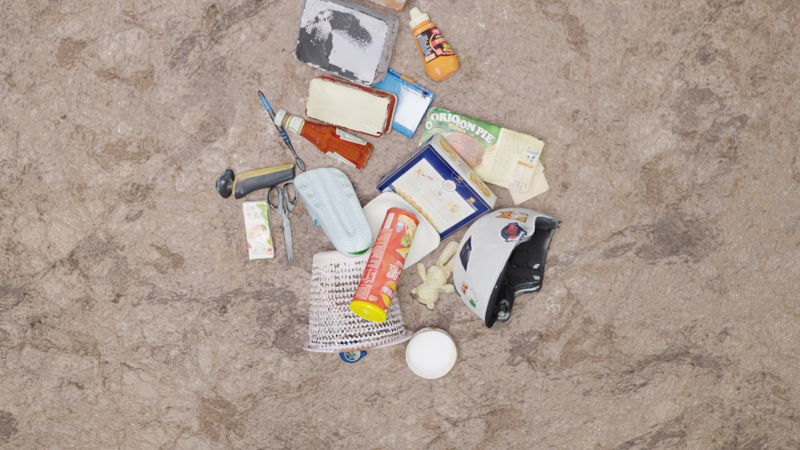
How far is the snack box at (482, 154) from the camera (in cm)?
116.8
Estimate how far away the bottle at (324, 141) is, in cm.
117.5
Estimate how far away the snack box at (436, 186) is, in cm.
115.6
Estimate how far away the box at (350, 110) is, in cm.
113.1
